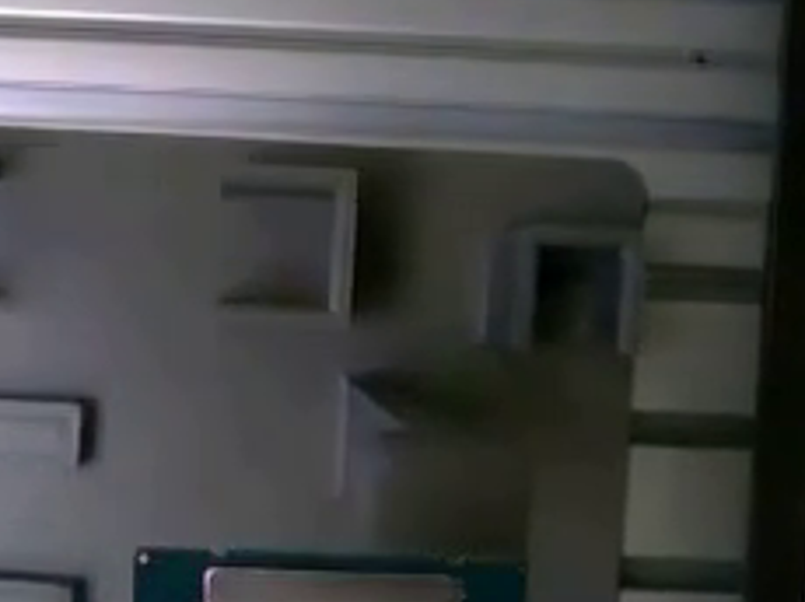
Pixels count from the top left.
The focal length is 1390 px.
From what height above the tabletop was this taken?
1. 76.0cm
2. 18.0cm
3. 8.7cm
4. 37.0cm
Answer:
4
